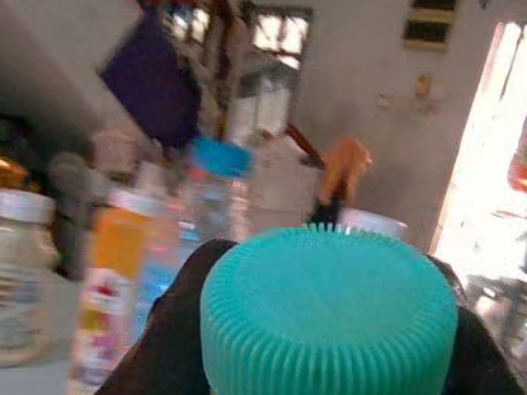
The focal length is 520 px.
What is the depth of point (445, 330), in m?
0.060
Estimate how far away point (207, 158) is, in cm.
27.3
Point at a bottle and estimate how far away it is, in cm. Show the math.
Position in the image: (4, 332)
Opposite edges: (1, 365), (20, 190)
Size in the image = sqrt((20 - 1)^2 + (365 - 190)^2) = 176 px
Physical size ≈ 13.9 cm
Distance = focal length * physical size / size in the image = 520 * 13.9 / 176 = 41.1 cm
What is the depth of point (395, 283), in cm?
6.5
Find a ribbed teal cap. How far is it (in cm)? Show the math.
Position in the image: (329, 325)
Opposite edges: (202, 334), (448, 362)
Size in the image = sqrt((448 - 202)^2 + (362 - 334)^2) = 248 px
Physical size ≈ 2.9 cm
Distance = focal length * physical size / size in the image = 520 * 2.9 / 248 = 6.1 cm
